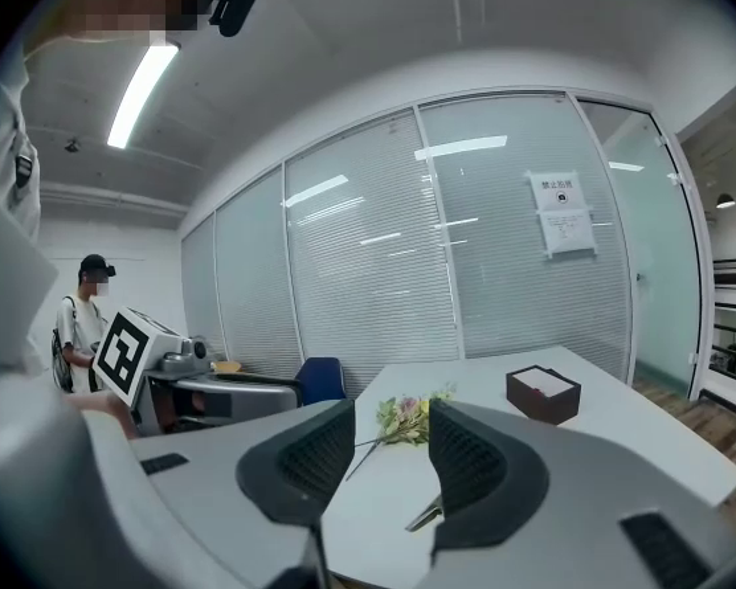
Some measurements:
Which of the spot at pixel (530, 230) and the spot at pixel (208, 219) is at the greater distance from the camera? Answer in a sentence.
Of the two, the spot at pixel (530, 230) and the spot at pixel (208, 219), the farther is the spot at pixel (208, 219).
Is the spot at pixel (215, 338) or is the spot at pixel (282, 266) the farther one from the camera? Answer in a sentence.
Of the pair the spot at pixel (215, 338) and the spot at pixel (282, 266), the one farther out is the spot at pixel (215, 338).
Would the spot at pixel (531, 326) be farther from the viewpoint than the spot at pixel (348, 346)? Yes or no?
no
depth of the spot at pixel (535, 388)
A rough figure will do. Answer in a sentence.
The spot at pixel (535, 388) lies at roughly 0.4 m from the camera.
